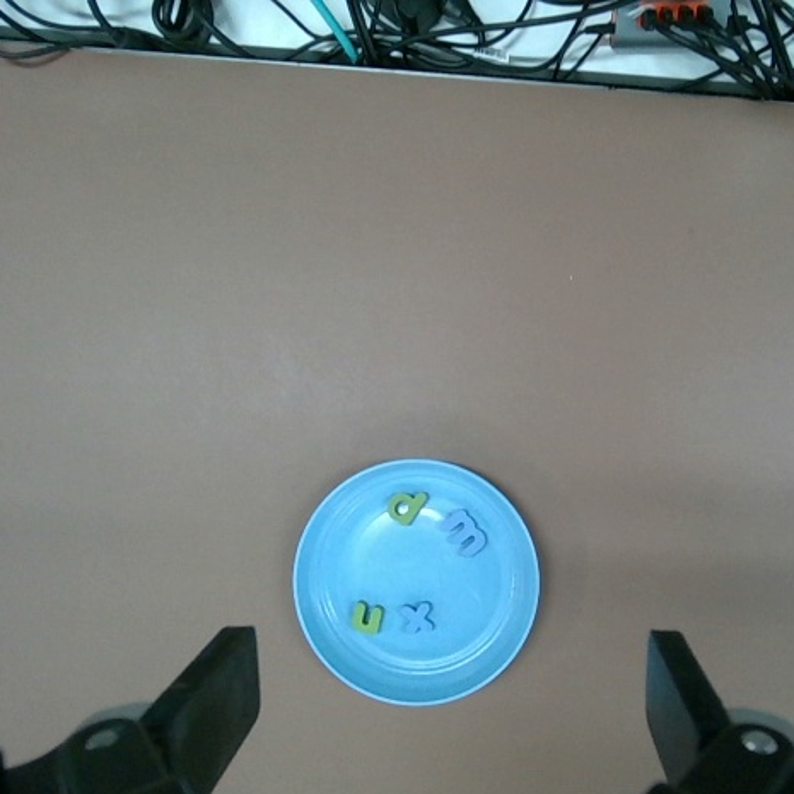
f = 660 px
How big is the sideways gap from the hand to the sky blue plate seen at [414, 584], and which way? A rough figure will do.
6 centimeters to the left

How far should I advance the hand so its fingertips are level with the sky blue plate seen at [414, 584]? A rough figure will do.
38 centimeters

